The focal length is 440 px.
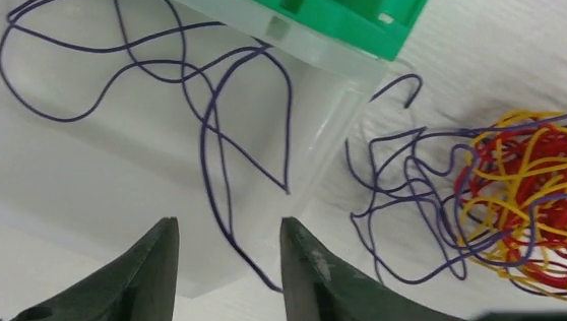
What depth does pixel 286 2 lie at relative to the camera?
14.3 centimetres

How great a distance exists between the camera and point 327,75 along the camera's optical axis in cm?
19.2

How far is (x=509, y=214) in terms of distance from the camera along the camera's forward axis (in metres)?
0.223

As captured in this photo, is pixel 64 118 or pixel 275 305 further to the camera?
pixel 275 305

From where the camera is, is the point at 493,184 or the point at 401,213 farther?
the point at 401,213

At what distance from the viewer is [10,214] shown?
0.168 metres

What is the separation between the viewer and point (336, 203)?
0.855 feet

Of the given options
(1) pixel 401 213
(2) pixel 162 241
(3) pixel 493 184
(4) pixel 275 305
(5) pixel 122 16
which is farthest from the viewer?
(4) pixel 275 305

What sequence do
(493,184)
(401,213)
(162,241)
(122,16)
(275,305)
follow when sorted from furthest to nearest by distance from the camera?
1. (275,305)
2. (401,213)
3. (493,184)
4. (122,16)
5. (162,241)

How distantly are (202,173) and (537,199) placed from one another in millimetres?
164

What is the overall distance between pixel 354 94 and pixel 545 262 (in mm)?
145

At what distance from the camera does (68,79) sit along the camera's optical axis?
0.726 feet

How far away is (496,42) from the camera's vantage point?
23.2cm

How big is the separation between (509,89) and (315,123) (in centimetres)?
11.4

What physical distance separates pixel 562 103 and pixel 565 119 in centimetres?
1.6

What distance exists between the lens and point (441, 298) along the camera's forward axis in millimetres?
291

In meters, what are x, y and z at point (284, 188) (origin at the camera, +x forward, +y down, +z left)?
(0.208, 0.013, 0.000)

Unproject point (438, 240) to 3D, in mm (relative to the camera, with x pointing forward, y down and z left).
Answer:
(271, 48, -91)

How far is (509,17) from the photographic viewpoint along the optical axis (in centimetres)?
22.8

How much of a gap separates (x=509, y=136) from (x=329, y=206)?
98 millimetres

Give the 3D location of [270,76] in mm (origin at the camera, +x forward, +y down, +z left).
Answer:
(229, -43, 7)

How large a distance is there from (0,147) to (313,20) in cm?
19.6

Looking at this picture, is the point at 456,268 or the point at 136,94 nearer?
the point at 136,94
